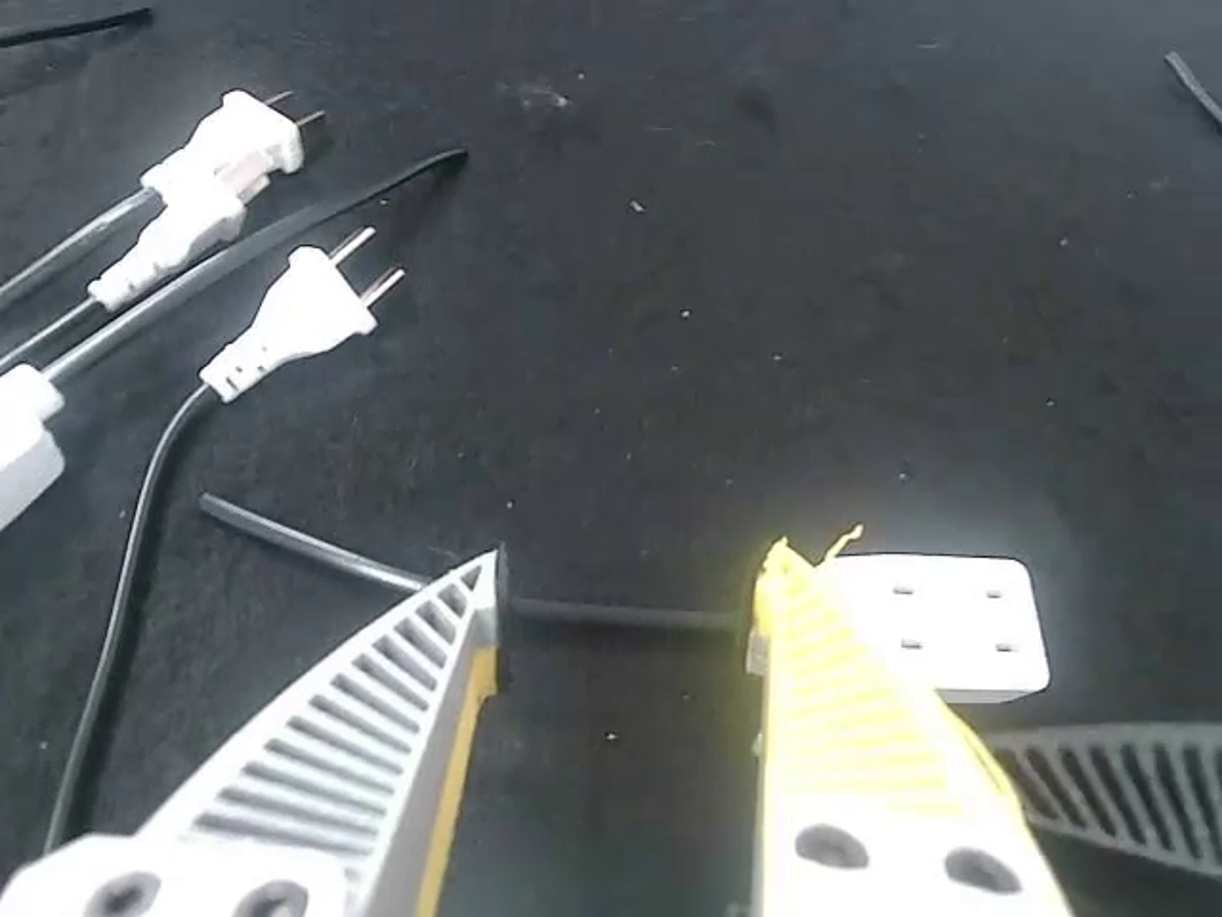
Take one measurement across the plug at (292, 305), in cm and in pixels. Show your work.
Physical size ≈ 2.0 cm
Opposite edges: (279, 278), (316, 353)
Apparent size = √((316 - 279)² + (353 - 278)²) = 84 px
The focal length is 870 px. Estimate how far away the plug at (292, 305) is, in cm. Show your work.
Distance from the camera = focal length × physical size / apparent size = 870 × 2.0 / 84 = 20.7 cm
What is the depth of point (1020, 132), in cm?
33.6
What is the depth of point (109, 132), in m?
0.252
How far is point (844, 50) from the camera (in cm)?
34.4
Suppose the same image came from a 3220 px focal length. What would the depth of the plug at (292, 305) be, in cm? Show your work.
Distance from the camera = focal length × physical size / apparent size = 3220 × 2.0 / 84 = 76.7 cm
